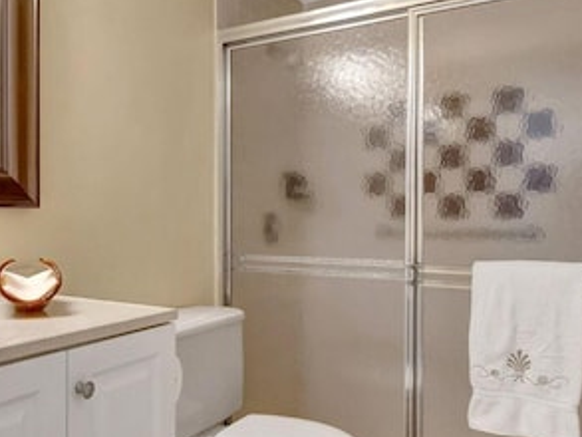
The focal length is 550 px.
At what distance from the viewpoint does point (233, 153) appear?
2.30 m

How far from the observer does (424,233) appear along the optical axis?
1.96m

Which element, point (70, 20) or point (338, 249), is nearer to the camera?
point (70, 20)

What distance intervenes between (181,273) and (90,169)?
0.59 meters

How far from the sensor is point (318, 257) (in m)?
2.15

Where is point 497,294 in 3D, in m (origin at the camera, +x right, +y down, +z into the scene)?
(0.62, 0.23, 1.80)

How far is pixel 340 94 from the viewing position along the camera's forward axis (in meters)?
2.12

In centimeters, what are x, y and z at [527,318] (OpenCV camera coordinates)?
(69, 30, 178)

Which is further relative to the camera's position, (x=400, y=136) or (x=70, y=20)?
(x=400, y=136)

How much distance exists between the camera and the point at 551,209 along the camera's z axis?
1813 mm

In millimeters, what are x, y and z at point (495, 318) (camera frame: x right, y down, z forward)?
(609, 306, 1798)

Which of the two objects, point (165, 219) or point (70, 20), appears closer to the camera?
point (70, 20)

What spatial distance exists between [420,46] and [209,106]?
830 mm

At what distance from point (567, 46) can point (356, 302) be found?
3.45ft

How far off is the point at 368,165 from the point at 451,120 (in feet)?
1.04

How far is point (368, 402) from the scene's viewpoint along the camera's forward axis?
2.07 metres

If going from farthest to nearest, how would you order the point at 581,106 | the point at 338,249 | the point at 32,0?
the point at 338,249, the point at 581,106, the point at 32,0

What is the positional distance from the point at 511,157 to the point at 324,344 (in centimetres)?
92

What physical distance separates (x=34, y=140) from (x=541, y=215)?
1.52 meters

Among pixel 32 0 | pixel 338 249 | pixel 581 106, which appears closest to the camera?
pixel 32 0

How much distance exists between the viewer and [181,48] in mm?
2085

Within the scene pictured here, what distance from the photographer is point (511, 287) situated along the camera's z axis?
180 centimetres

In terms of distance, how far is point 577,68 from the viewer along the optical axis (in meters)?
1.79
